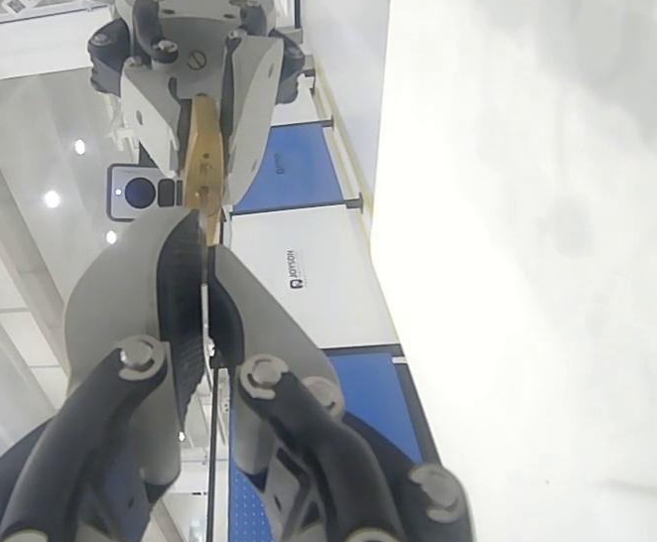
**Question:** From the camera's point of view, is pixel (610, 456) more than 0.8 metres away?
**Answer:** no

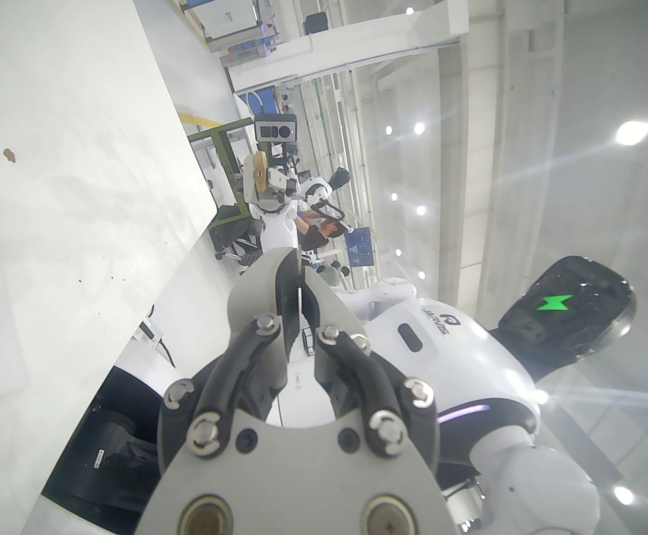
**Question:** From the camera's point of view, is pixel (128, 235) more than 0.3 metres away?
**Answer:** yes

